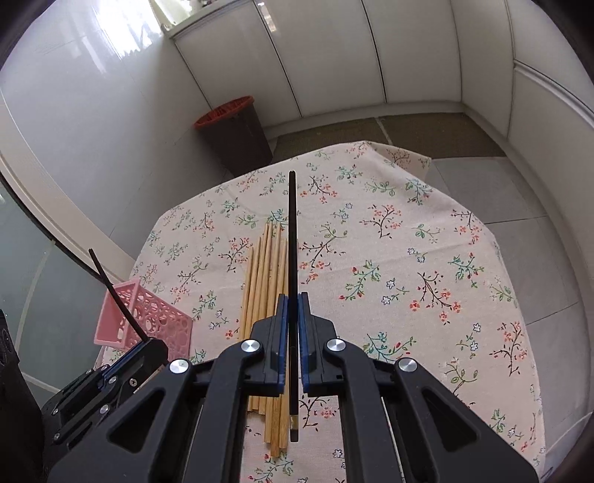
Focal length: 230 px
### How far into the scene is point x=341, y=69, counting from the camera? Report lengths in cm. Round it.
Roughly 73 cm

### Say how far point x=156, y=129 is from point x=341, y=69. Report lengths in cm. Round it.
Roughly 76 cm

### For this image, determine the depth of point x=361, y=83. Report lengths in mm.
Roughly 771 mm

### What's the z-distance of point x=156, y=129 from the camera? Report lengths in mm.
Roughly 618 mm

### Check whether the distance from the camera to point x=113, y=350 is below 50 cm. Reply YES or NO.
YES

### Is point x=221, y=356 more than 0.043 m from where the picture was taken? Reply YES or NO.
YES

